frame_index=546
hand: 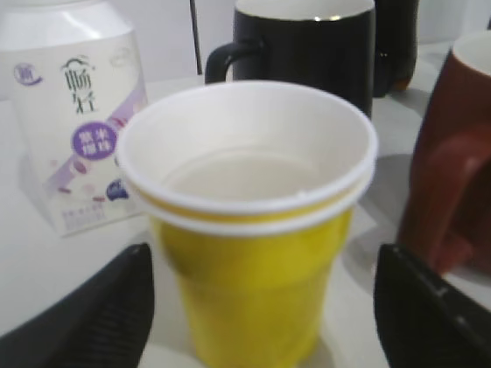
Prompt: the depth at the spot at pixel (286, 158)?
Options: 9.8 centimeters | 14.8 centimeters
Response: 14.8 centimeters

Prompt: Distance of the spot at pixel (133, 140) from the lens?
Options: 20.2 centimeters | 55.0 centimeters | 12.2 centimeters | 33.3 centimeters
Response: 12.2 centimeters

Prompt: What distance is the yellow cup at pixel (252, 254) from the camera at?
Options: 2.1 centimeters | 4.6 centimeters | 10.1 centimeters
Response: 10.1 centimeters

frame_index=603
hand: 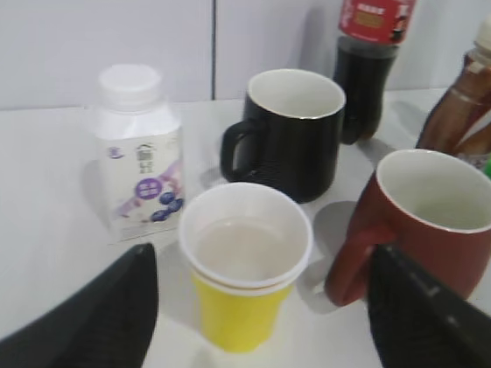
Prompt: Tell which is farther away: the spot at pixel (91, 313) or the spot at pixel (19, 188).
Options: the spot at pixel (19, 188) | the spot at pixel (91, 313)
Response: the spot at pixel (19, 188)

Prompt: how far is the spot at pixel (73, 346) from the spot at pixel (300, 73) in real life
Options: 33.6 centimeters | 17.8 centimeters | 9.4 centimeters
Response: 33.6 centimeters

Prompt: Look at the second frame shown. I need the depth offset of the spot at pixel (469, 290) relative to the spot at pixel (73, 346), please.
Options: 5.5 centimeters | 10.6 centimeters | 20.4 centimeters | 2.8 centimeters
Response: 20.4 centimeters

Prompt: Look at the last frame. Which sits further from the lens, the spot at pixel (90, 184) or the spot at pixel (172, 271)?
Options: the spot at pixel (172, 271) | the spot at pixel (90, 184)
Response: the spot at pixel (90, 184)

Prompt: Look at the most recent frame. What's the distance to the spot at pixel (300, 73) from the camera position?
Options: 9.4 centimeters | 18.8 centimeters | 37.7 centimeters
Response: 37.7 centimeters

